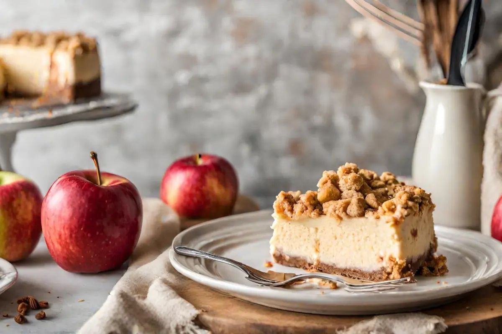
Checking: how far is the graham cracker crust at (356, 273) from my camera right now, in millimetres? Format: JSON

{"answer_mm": 719}

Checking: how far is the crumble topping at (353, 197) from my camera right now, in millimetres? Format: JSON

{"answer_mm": 715}

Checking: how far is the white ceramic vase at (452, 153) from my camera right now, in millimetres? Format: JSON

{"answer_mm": 834}

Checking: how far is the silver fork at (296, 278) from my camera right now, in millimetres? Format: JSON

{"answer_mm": 680}

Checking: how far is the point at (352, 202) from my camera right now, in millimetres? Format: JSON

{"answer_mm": 711}

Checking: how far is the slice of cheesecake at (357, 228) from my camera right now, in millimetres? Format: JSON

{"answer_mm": 710}

